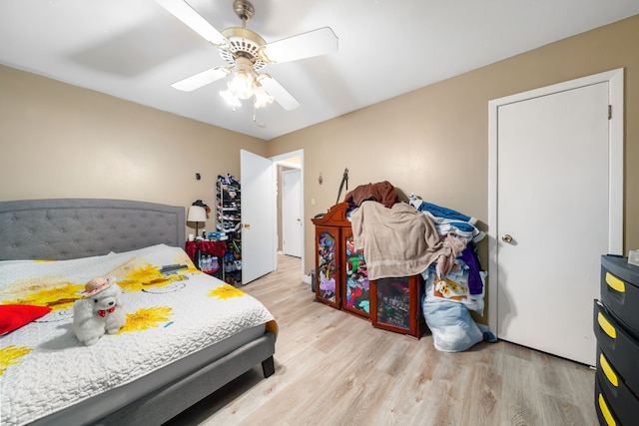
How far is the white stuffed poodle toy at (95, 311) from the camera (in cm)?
106.3
